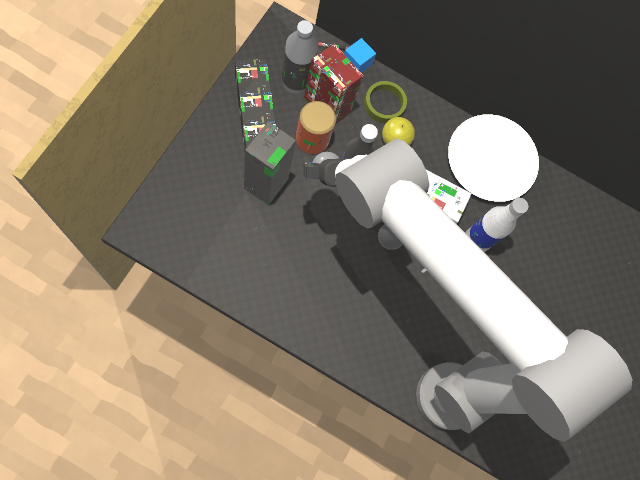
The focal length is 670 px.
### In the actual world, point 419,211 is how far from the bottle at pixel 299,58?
0.54 meters

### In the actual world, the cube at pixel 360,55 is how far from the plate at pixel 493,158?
0.37 meters

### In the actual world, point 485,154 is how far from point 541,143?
0.63 meters

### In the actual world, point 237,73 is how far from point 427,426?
0.82 meters

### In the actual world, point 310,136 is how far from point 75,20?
1.36 meters

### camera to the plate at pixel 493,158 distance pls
1.49 meters

